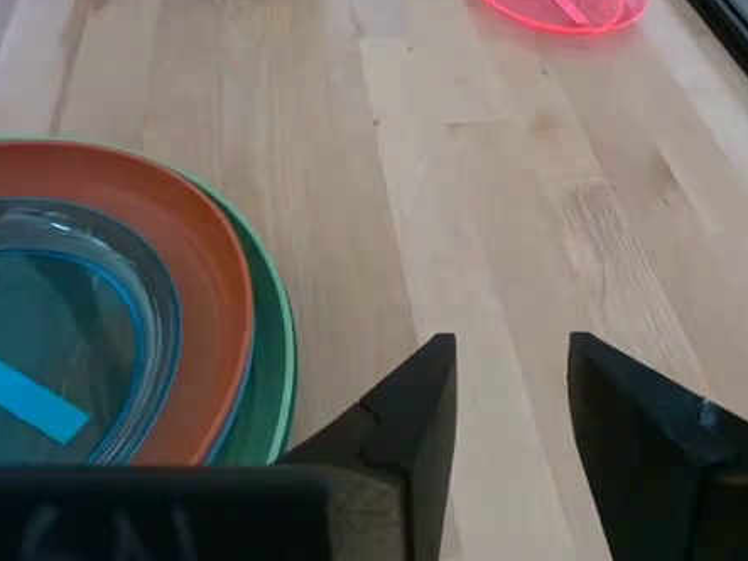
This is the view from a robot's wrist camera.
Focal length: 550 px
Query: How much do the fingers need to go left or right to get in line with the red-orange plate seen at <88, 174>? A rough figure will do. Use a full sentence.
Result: Compared with the fingertips, the red-orange plate seen at <88, 174> sits off to the side by 17 centimeters to the left.
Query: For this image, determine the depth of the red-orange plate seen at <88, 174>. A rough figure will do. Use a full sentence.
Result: Along the camera's viewing axis, the red-orange plate seen at <88, 174> is 24 centimeters out.
